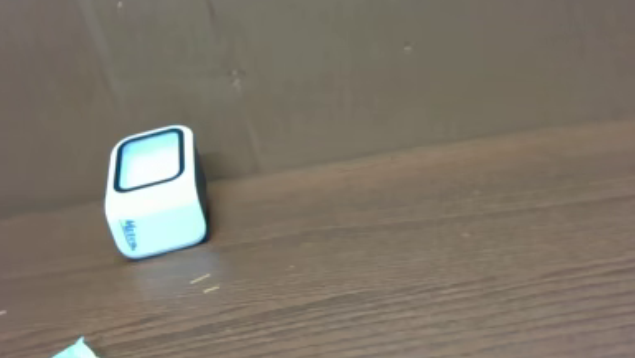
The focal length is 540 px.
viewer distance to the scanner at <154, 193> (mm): 510
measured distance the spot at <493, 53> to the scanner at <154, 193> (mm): 377
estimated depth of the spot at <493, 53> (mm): 571
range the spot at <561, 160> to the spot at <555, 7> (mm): 157
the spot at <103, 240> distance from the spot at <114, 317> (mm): 164
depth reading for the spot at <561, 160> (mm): 522
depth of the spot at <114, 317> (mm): 444
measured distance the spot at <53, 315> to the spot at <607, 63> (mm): 598
